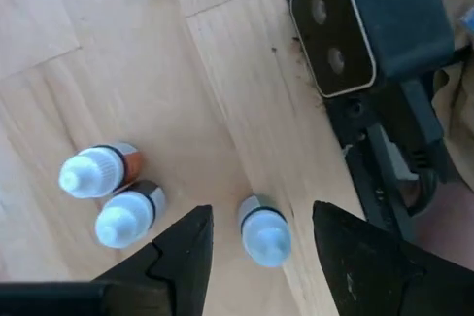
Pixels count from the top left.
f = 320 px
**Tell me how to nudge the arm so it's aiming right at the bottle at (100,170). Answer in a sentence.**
Along its own axes, the gripper should go toward the bottle at (100,170) by 2.1 in left and 0.6 in up.

